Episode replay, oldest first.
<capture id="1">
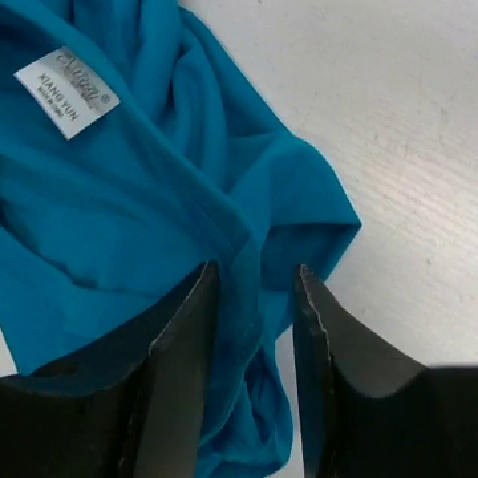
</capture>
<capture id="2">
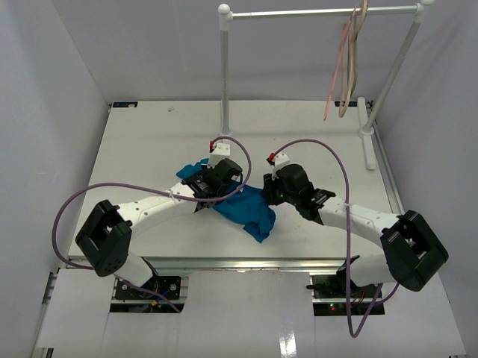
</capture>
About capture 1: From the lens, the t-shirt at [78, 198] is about 18 centimeters away.
